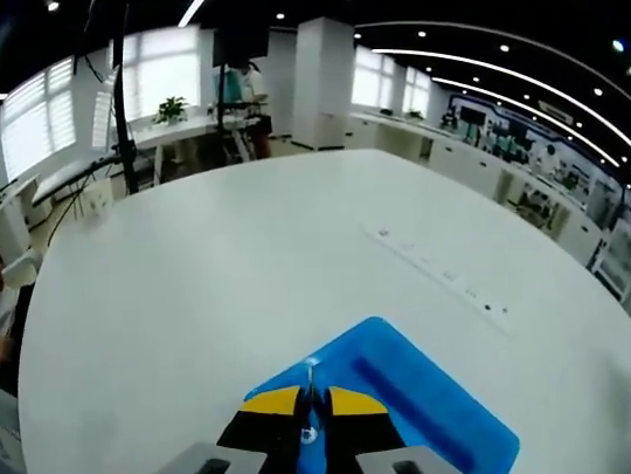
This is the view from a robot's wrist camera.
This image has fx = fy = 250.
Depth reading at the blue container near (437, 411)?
13.8cm.
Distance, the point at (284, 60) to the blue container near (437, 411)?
478.6cm.
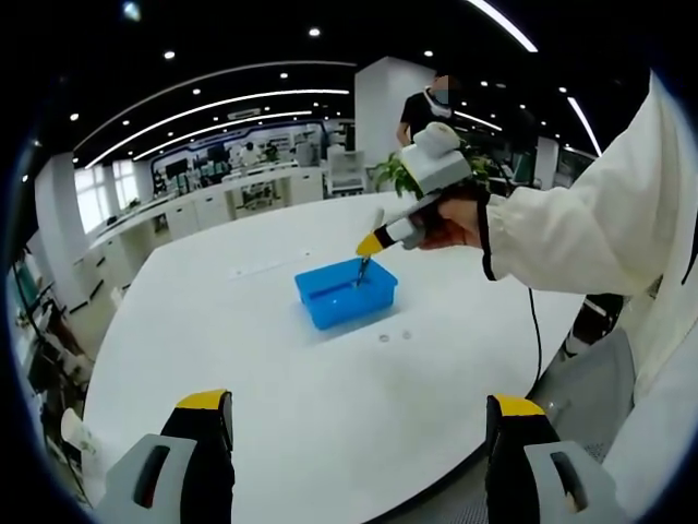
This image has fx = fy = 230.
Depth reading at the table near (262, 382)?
29.5cm.
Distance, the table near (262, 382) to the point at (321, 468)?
15.4cm.
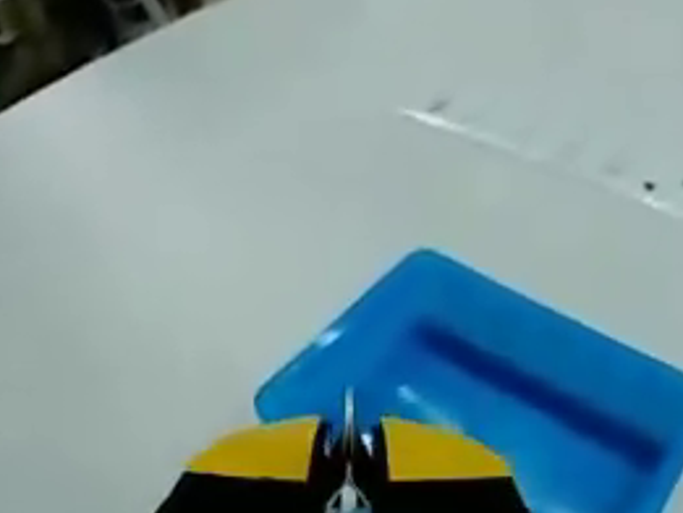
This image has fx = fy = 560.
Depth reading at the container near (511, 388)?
27.1cm.
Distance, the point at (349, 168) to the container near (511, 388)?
22.1cm.
